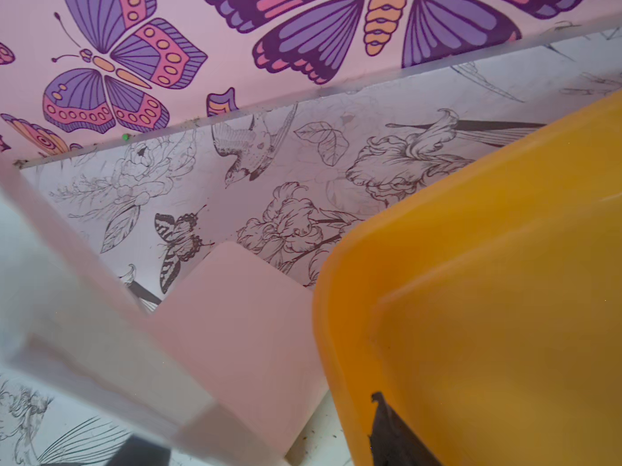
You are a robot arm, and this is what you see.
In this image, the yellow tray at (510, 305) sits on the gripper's right.
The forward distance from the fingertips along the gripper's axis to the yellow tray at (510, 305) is 8.6 centimeters.
